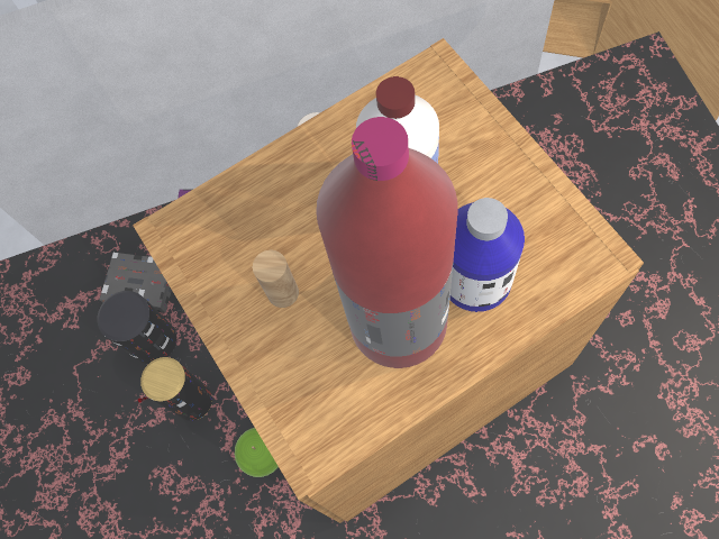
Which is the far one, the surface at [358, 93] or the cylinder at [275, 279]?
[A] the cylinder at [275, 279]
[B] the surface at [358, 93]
B
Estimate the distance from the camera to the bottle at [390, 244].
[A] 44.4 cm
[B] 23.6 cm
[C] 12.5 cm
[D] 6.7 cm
A
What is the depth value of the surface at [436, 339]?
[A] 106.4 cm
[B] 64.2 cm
B
